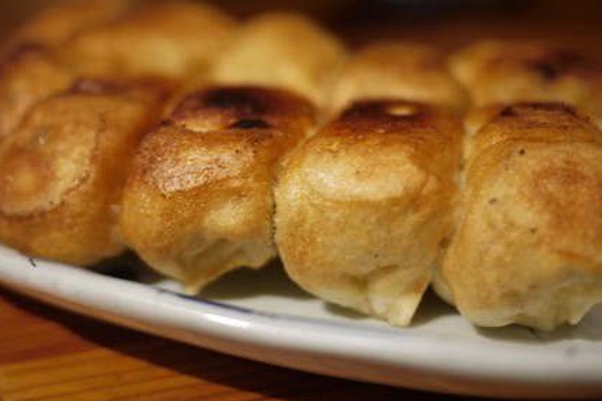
The segment joining the browned dumpling at (370,207) and point (291,224) has a length of 1.7 centimeters.
Between point (427,167) and point (217,140), the distance is 4.4 centimeters.
The distance between the lens and the browned dumpling at (370,207) is 21.6 centimeters.
The distance between the lens and point (214,199) is 22.8 centimeters.
The distance between the lens and point (291,224) is 22.4 centimeters.
The camera's distance to point (217,140) comes out to 23.2 centimeters.
